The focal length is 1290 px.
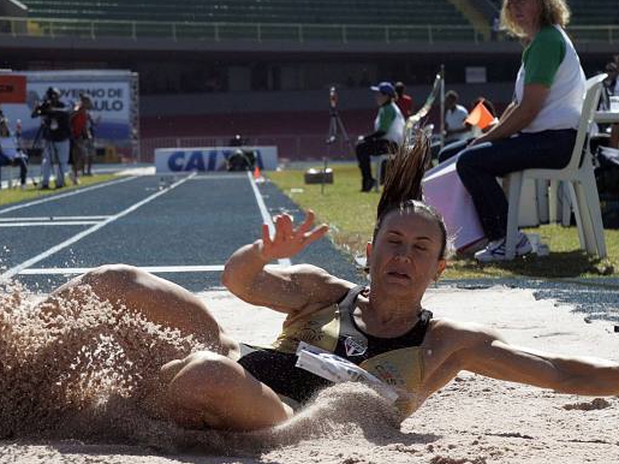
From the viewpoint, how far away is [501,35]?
4688 centimetres

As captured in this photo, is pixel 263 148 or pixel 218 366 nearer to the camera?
pixel 218 366

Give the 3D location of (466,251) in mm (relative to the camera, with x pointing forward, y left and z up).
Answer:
(9082, -1107, -139)

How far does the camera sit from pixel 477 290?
7285mm

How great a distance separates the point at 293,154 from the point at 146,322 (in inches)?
1626

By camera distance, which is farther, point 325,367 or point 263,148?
point 263,148

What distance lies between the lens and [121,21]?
46909 millimetres

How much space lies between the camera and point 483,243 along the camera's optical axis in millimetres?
8927

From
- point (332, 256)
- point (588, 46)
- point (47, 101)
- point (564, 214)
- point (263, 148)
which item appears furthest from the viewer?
point (588, 46)

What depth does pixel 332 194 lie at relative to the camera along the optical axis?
2057cm

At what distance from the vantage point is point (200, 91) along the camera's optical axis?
49948 millimetres

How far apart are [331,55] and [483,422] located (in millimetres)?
44480

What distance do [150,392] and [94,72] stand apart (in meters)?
37.5

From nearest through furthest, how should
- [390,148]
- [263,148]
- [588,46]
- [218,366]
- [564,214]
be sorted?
1. [218,366]
2. [390,148]
3. [564,214]
4. [263,148]
5. [588,46]

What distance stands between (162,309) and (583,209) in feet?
19.2

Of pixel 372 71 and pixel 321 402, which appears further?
pixel 372 71

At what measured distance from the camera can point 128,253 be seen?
33.4 feet

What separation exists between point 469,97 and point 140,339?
46560mm

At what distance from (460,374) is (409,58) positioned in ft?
146

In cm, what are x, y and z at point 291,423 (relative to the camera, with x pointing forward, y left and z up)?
(338, 5, -50)

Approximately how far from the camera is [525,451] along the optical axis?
11.0 ft

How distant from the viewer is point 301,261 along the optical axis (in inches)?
368

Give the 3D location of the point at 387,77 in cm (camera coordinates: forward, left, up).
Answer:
(5082, -308, 608)
